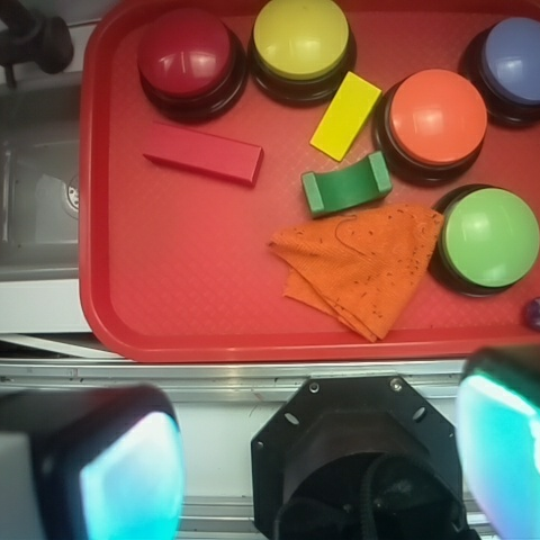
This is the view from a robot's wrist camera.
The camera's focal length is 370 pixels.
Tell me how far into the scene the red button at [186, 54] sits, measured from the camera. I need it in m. 0.258
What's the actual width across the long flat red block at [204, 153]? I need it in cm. 2.9
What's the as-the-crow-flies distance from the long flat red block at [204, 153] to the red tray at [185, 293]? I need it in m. 0.108
